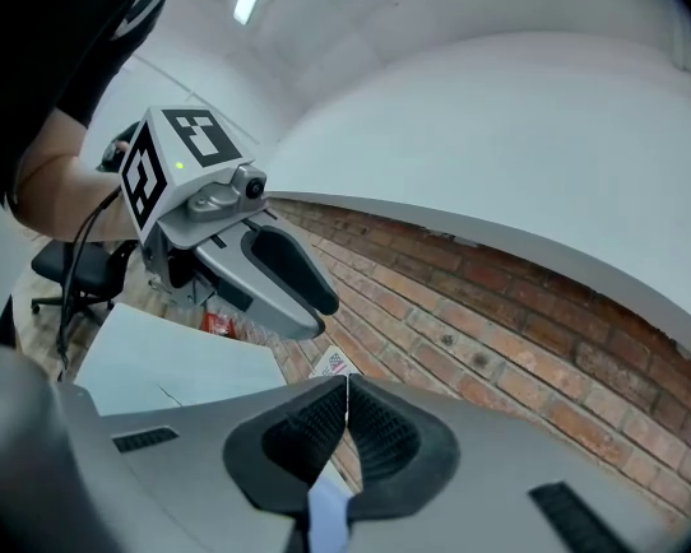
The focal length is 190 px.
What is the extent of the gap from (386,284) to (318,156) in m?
1.039

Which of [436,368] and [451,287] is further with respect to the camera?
[451,287]

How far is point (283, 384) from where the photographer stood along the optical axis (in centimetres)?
67.7

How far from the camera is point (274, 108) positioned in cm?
246.0

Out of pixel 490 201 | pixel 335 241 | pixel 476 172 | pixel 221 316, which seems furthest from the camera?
pixel 221 316

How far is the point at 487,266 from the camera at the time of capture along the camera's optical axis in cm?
43.1

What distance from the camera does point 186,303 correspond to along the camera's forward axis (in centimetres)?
14.3

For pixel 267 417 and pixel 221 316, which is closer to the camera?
pixel 267 417

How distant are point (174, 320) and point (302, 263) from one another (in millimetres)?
2297

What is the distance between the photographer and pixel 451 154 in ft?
1.520

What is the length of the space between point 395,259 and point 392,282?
8.3 centimetres

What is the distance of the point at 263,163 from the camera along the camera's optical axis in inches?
108.17

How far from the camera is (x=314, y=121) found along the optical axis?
182.9 centimetres

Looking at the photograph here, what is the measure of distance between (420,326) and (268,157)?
336.9cm

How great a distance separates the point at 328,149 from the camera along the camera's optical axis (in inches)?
42.92

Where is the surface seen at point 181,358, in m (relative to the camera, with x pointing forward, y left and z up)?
(0.463, 0.503, -0.251)

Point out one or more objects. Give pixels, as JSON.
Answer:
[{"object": "plate", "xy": [327, 524]}]

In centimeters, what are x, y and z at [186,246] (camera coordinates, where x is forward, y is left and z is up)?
(9.5, 9.4, 1.8)
